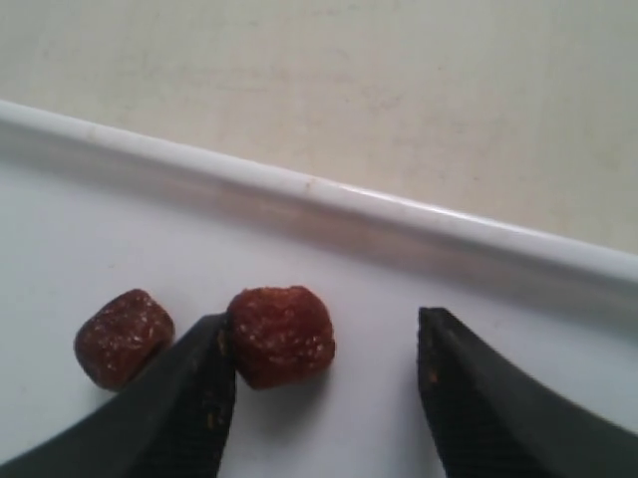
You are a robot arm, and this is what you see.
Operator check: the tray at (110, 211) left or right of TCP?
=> Left
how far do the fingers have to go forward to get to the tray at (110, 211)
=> 4.4 cm
